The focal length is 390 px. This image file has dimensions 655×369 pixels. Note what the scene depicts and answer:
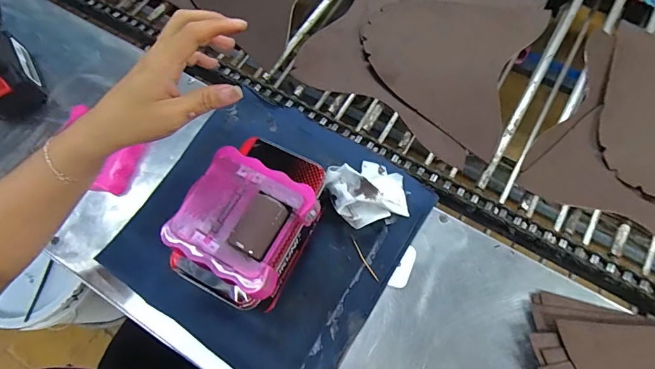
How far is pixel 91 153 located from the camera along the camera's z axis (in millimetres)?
320

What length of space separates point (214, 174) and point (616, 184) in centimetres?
49.2

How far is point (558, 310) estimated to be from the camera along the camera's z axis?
424mm

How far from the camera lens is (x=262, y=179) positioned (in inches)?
14.23

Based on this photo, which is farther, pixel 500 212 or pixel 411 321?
pixel 500 212

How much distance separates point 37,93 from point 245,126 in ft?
0.986

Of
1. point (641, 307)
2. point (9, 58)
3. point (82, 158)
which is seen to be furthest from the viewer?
point (9, 58)

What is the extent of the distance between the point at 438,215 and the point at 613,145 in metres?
0.255

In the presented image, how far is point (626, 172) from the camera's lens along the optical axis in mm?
499

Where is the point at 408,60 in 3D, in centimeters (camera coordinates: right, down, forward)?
(12.4, -19.0, 60.0)

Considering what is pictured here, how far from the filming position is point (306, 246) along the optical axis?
45.9 cm

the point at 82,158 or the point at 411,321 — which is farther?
the point at 411,321

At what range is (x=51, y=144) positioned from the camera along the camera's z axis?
325 mm

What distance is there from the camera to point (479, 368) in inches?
16.41

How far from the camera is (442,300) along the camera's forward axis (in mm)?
443

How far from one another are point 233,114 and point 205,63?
0.140 meters

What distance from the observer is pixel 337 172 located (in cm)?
45.9

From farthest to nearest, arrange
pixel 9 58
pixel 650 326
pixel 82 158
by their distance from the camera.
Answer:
pixel 9 58 > pixel 650 326 > pixel 82 158

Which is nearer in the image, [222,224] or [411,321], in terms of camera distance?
[222,224]

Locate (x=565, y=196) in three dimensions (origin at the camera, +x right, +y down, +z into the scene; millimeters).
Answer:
(304, 16, 499)

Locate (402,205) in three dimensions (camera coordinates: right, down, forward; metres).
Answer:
(0.092, 0.025, 0.475)

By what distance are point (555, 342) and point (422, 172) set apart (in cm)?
24.0

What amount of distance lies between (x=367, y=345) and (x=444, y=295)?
10.3 centimetres
